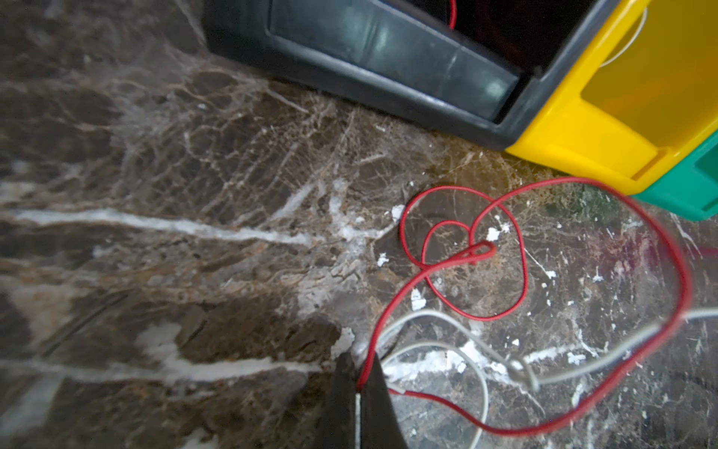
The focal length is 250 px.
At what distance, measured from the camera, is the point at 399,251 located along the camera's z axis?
0.116 metres

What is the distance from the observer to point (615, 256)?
0.200m

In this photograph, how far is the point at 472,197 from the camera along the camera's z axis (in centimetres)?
14.1

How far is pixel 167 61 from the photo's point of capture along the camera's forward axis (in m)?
0.087

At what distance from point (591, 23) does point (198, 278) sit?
152mm

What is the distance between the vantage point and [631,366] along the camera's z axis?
190 millimetres

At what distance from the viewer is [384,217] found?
0.115 m

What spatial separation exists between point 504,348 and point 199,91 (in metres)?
0.180

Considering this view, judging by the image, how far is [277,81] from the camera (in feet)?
0.334

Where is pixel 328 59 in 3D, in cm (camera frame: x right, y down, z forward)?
(-0.8, -4.6, 7.5)

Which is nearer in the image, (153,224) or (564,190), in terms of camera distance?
(153,224)

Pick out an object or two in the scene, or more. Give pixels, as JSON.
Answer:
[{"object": "red cable", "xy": [684, 289]}]

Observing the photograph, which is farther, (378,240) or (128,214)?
(378,240)

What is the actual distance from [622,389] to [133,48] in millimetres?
328

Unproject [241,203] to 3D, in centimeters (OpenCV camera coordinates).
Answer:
(-4.1, -0.7, 9.1)

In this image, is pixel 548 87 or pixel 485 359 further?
pixel 485 359

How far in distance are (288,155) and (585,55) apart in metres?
0.115

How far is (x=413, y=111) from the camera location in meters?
0.092
